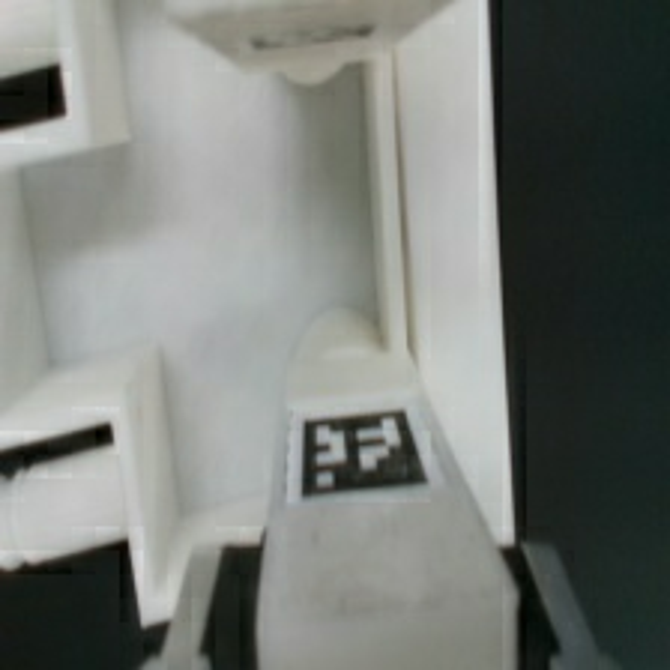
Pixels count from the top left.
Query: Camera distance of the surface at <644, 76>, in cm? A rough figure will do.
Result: 13 cm from the camera.
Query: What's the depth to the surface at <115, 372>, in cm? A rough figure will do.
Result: The depth is 12 cm.
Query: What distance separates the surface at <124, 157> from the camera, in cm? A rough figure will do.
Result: Close to 13 cm.
